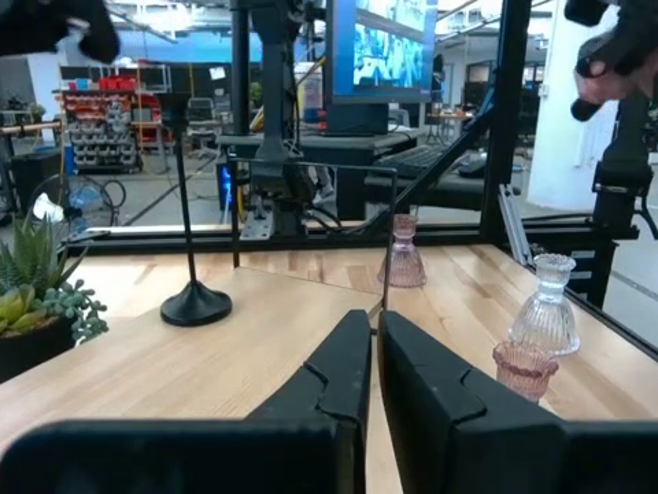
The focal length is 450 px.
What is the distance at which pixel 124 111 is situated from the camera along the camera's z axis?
3565 millimetres

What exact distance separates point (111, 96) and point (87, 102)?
0.190 metres

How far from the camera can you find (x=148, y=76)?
137.69 inches

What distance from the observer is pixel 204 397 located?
333mm

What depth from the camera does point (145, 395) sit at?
0.328m

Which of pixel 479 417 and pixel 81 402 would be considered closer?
pixel 479 417

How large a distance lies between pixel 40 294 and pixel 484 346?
432mm

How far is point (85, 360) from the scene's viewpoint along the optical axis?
363 mm

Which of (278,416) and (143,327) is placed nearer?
(278,416)

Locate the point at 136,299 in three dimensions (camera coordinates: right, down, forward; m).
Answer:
(-0.230, 0.063, 0.530)

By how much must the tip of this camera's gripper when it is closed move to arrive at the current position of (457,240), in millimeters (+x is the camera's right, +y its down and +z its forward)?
(210, -31, 655)

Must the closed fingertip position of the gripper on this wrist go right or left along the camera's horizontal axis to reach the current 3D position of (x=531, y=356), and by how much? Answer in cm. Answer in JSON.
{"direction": "right", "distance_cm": 12.7}

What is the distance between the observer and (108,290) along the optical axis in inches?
21.88

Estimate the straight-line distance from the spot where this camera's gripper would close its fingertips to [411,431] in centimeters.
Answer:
3.6

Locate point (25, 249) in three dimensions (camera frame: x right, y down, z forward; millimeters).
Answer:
(-288, 2, 420)

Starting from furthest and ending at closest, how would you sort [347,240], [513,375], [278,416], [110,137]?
[110,137], [347,240], [513,375], [278,416]

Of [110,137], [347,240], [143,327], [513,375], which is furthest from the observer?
[110,137]

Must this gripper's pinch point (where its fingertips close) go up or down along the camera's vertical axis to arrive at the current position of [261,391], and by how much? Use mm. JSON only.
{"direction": "down", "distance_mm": 92}

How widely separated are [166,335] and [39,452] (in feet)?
1.320

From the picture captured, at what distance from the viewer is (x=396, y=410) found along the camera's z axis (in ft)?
0.274

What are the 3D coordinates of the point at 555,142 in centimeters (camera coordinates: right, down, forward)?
(151.9, -70.3, 294.7)

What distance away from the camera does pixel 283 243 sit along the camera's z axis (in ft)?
2.385

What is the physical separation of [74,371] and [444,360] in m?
0.356

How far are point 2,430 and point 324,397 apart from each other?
30.9 cm

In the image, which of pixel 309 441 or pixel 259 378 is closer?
pixel 309 441

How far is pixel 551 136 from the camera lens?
2.947m
